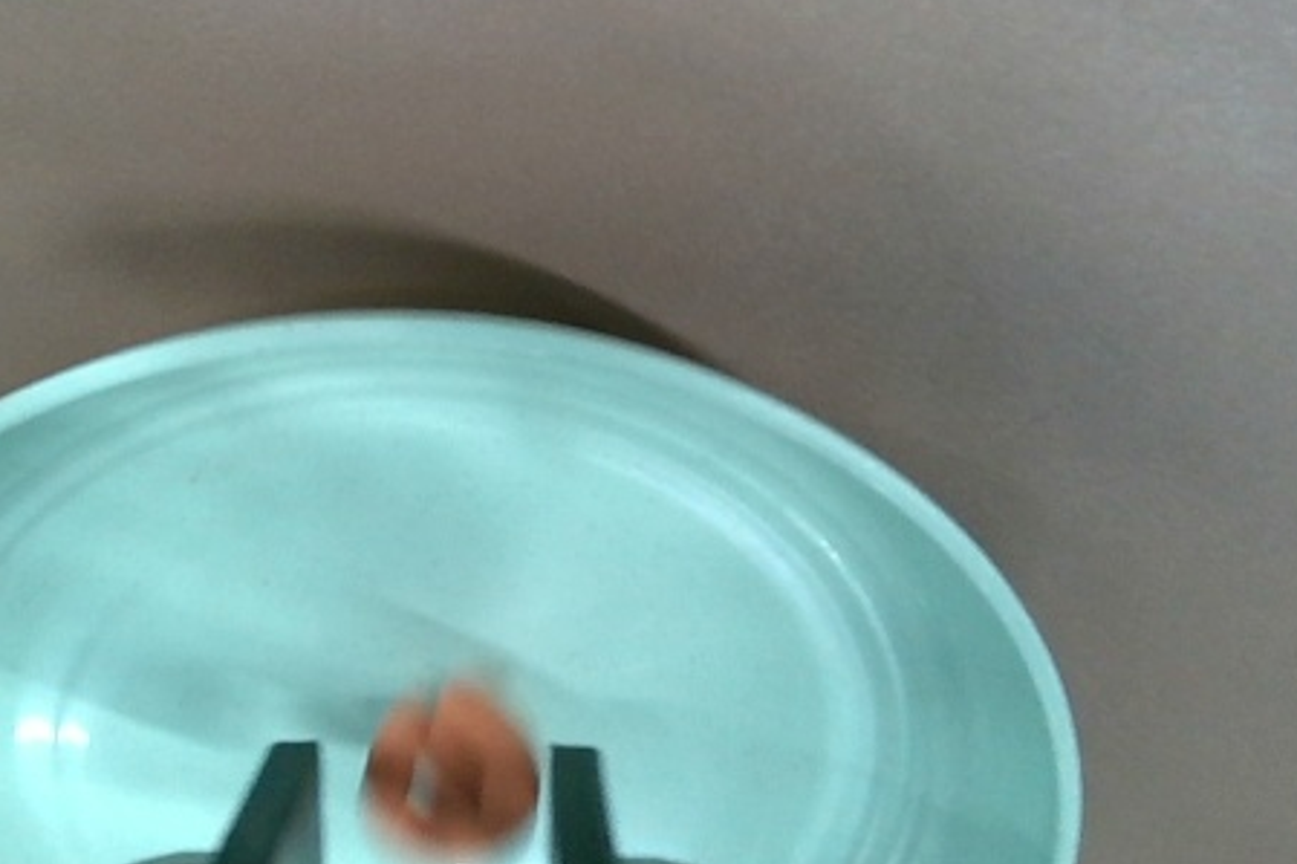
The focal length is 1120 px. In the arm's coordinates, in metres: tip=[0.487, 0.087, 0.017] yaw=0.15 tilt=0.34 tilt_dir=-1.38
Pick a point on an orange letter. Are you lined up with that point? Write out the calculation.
Orange letter: at (452, 781)
Going straight down, the gripper lands at: (439, 813)
Error right in the picture ~ 0.002 m
Error up in the picture ~ 0.011 m
Picture right, in the arm's axes = (cos(yaw), sin(yaw)) = (cos(0.15), sin(0.15)) = (0.989, 0.149)
Picture up, in the arm's axes = (-sin(yaw), cos(yaw)) = (-0.149, 0.989)
Move = error right * picture right + error up * picture up = 0.002 * (0.989, 0.149) + 0.011 * (-0.149, 0.989) = (0.000, 0.011) m
New position = tip + move = (0.487, 0.087) + (0.000, 0.011) = (0.487, 0.098) m
Length of the move = sqrt(0.000**2 + 0.011**2) = 0.011 m
Lined up (within 0.02 m)? 0.011 < 0.02, so yes
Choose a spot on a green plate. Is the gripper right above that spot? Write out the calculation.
Green plate: at (15, 576)
Going straight down, the gripper lands at: (439, 813)
Error right in the picture ~ -0.059 m
Error up in the picture ~ 0.036 m
Picture right, in the arm's axes = (cos(yaw), sin(yaw)) = (cos(0.15), sin(0.15)) = (0.989, 0.149)
Picture up, in the arm's axes = (-sin(yaw), cos(yaw)) = (-0.149, 0.989)
Move = error right * picture right + error up * picture up = -0.059 * (0.989, 0.149) + 0.036 * (-0.149, 0.989) = (-0.064, 0.027) m
New position = tip + move = (0.487, 0.087) + (-0.064, 0.027) = (0.423, 0.114) m
Length of the move = sqrt((-0.064)**2 + 0.027**2) = 0.069 m
Lined up (within 0.02 m)? 0.069 >= 0.02, so no
